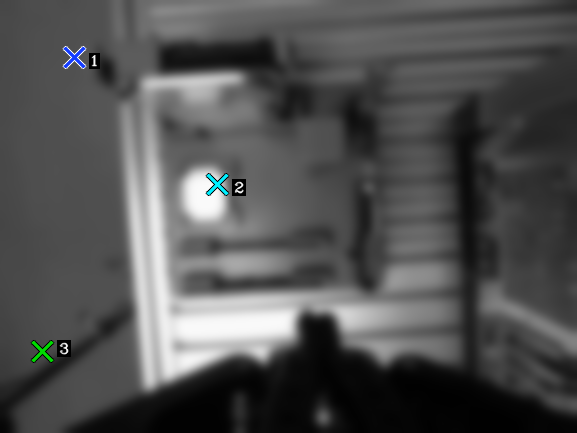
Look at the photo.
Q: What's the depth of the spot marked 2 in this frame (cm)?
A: 33.9cm
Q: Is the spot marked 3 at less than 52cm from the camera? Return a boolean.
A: False
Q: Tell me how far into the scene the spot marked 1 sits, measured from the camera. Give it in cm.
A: 119.5cm
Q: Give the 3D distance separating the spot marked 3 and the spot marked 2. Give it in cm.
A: 131.4cm
